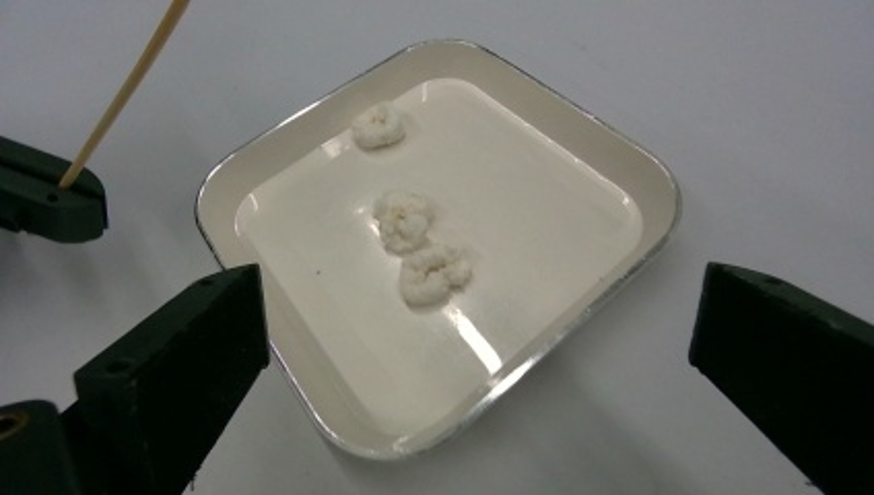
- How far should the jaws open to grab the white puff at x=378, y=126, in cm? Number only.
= 2.3
